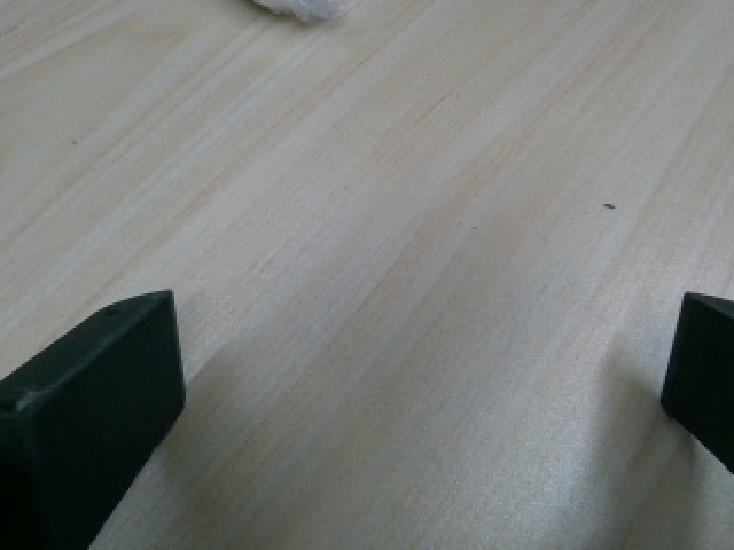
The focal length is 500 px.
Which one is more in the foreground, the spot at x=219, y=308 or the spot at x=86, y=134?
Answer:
spot at x=219, y=308
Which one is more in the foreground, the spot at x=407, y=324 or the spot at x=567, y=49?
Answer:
spot at x=407, y=324
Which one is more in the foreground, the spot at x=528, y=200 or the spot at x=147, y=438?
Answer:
spot at x=147, y=438
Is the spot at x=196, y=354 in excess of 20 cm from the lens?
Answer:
No.
